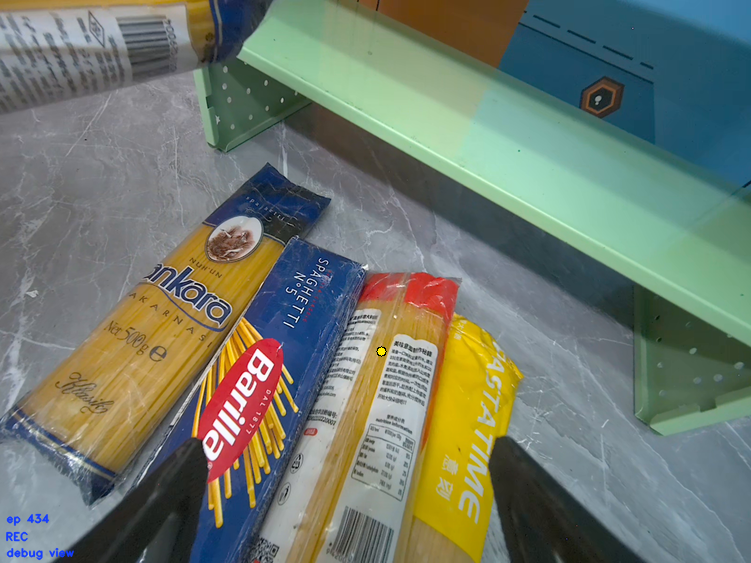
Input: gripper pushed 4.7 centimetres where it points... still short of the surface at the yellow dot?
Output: yes
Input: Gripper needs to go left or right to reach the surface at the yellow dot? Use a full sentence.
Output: The side of the gripper that the surface at the yellow dot is on is the right.
